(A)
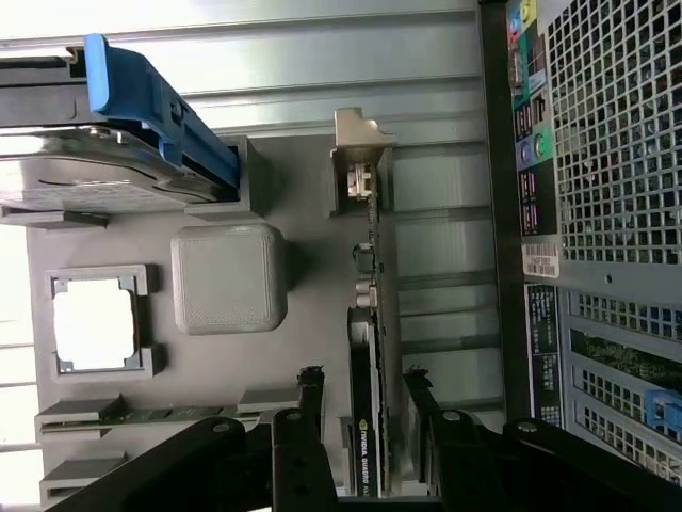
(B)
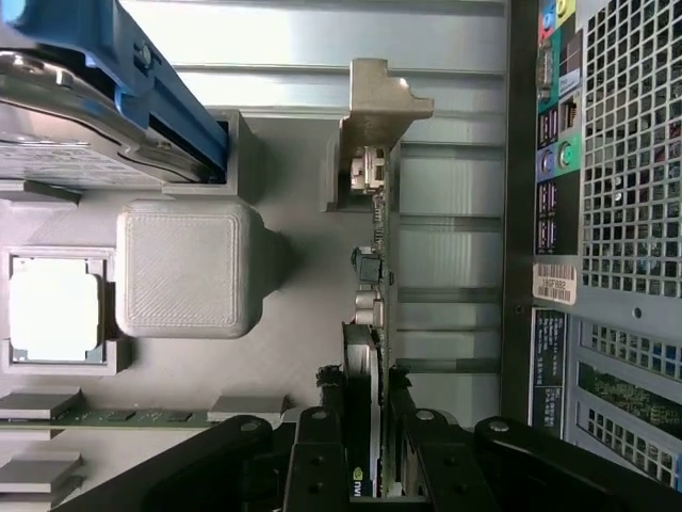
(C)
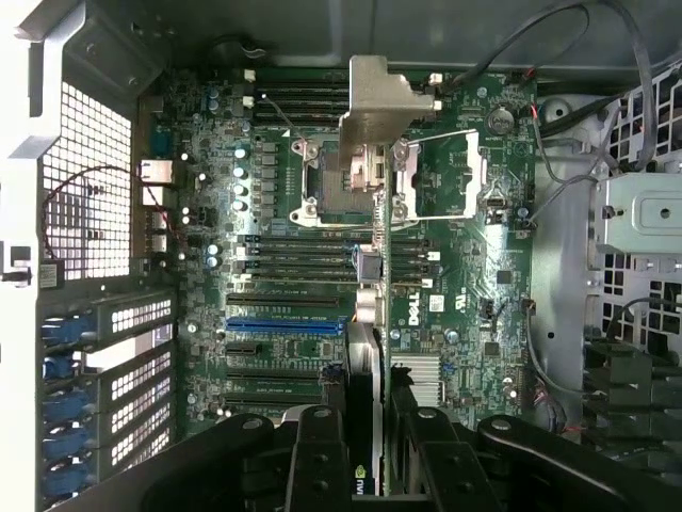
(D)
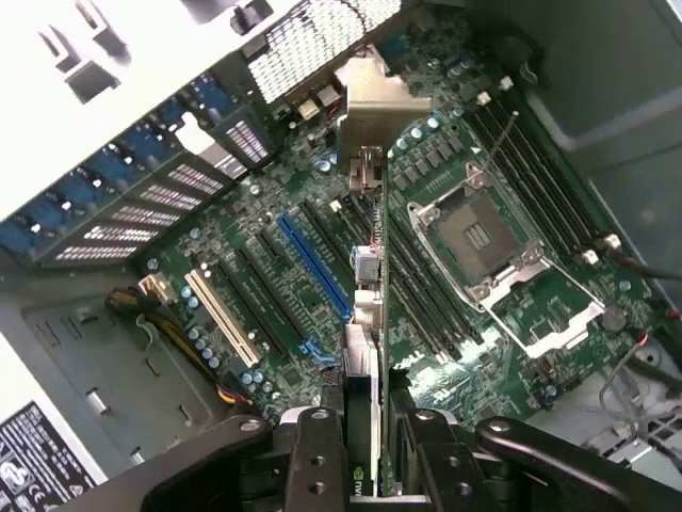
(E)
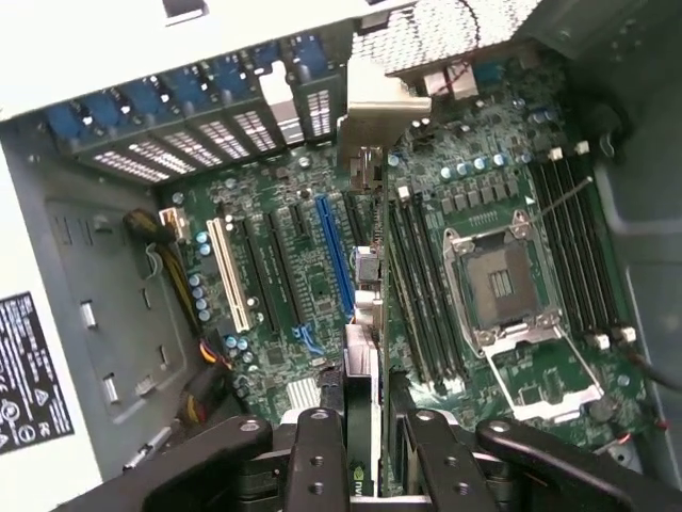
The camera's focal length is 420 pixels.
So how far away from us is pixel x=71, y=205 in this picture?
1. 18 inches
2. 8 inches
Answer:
2
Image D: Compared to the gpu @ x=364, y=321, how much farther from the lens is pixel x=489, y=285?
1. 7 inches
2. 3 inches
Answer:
1
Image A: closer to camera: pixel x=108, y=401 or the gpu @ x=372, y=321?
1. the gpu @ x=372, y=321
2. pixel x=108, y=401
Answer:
1
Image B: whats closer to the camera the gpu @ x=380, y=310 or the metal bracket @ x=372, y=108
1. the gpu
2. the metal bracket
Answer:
2
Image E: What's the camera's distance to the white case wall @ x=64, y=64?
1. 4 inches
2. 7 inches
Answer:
2
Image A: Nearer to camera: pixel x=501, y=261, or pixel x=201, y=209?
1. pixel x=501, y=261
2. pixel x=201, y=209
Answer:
2
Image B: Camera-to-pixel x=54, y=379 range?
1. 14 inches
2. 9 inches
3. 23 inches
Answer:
2
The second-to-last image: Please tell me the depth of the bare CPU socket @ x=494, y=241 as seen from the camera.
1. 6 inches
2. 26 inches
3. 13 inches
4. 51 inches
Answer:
3
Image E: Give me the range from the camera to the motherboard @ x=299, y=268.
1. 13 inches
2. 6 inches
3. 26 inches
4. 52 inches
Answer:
1
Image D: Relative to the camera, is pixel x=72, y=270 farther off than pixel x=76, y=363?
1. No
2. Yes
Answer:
2
